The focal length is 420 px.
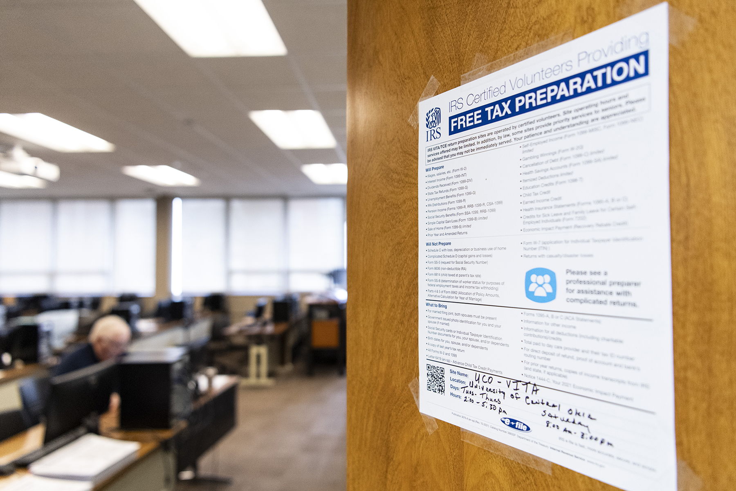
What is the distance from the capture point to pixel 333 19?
7.88ft

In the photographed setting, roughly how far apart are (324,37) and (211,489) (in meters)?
3.50

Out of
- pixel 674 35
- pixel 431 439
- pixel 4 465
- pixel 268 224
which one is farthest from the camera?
pixel 268 224

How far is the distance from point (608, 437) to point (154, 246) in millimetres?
10177

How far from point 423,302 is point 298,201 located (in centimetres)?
891

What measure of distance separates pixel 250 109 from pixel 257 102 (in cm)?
19

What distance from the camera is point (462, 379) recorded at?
751 mm

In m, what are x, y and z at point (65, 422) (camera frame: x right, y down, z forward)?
(-1.53, 0.89, 2.13)

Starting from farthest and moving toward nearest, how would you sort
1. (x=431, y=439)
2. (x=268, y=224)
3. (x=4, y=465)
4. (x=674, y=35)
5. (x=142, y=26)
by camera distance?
(x=268, y=224) → (x=142, y=26) → (x=4, y=465) → (x=431, y=439) → (x=674, y=35)

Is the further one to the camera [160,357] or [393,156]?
[160,357]

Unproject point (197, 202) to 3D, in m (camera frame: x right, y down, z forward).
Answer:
(-3.83, -0.97, 9.50)

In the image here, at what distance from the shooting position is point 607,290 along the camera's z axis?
562 mm

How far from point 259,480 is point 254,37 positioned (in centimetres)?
339

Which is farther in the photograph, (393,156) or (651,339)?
(393,156)

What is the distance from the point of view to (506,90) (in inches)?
27.5

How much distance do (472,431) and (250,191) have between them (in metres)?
8.65

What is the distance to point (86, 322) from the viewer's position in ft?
19.4

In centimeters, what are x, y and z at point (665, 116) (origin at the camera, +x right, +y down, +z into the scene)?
(36, -16, 52)

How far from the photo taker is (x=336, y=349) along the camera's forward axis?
7.07m

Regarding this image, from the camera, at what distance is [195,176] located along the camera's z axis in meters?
7.08

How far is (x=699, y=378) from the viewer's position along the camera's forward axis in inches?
19.4

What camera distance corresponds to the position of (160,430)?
242 centimetres
